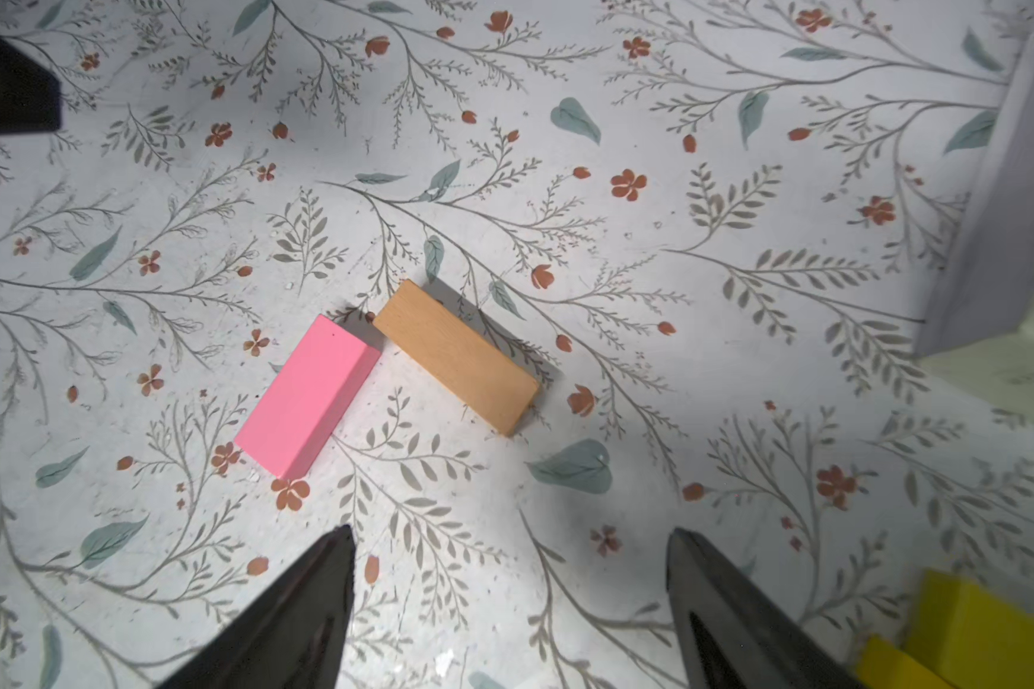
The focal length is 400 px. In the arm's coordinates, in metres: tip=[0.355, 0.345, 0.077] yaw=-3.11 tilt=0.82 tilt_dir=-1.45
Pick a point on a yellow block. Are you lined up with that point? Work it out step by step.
Yellow block: at (981, 643)
Where the gripper would land if lowered vertically: (533, 526)
Offset right in the image ≈ 0.136 m
Offset up in the image ≈ -0.026 m
Image right, in the arm's axes = (cos(yaw), sin(yaw)) = (cos(-3.11), sin(-3.11)) = (-1.000, -0.032)
Image up, in the arm's axes = (-sin(yaw), cos(yaw)) = (0.032, -1.000)
Move = offset right × image right + offset up × image up = 0.136 × (-1.000, -0.032) + (-0.026) × (0.032, -1.000) = (-0.137, 0.022) m
Goal = tip + move = (0.355, 0.345) + (-0.137, 0.022) = (0.218, 0.367) m
Length of the move = √((-0.137)² + 0.022²) = 0.139 m
Lined up (within 0.02 m)? 0.139 ≥ 0.02, so no
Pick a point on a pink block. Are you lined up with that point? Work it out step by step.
Pink block: at (289, 426)
Where the gripper would land if lowered vertically: (533, 526)
Offset right in the image ≈ -0.099 m
Offset up in the image ≈ 0.035 m
Image right, in the arm's axes = (cos(yaw), sin(yaw)) = (cos(-3.11), sin(-3.11)) = (-1.000, -0.032)
Image up, in the arm's axes = (-sin(yaw), cos(yaw)) = (0.032, -1.000)
Move = offset right × image right + offset up × image up = -0.099 × (-1.000, -0.032) + 0.035 × (0.032, -1.000) = (0.100, -0.032) m
Goal = tip + move = (0.355, 0.345) + (0.100, -0.032) = (0.455, 0.313) m
Length of the move = √(0.100² + (-0.032)²) = 0.105 m
Lined up (within 0.02 m)? 0.105 ≥ 0.02, so no
